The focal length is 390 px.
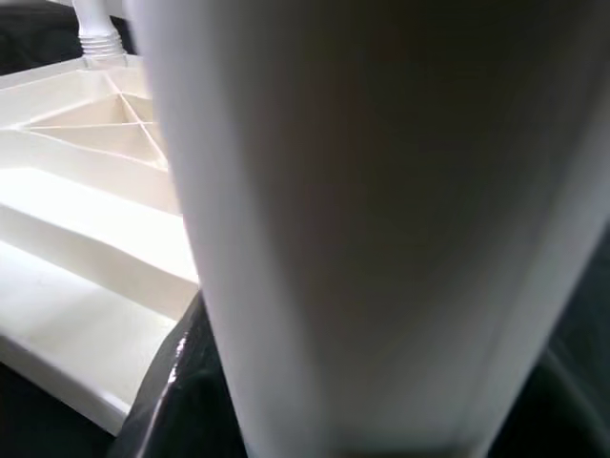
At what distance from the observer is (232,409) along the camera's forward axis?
6.1cm

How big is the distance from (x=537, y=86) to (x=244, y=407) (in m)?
0.059

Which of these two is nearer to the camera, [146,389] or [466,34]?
[466,34]

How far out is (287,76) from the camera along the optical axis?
1.64 inches

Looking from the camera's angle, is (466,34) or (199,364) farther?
(199,364)

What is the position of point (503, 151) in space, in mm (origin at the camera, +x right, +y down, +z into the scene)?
(23, -8, 44)

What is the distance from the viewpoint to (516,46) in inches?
1.53

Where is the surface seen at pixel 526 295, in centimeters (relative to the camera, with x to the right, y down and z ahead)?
(3.3, 1.0, 5.7)

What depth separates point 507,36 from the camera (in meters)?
0.038

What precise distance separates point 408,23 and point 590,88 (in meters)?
0.023

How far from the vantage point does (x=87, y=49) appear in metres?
0.422

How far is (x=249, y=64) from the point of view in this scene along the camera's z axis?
4.2cm

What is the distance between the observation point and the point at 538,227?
0.051 m

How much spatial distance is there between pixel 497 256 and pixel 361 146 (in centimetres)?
2.4

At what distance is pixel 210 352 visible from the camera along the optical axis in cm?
6.1

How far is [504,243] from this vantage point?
5.1 cm

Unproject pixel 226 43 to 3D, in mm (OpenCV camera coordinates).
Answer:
(-9, -20, 42)

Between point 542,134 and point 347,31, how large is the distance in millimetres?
26
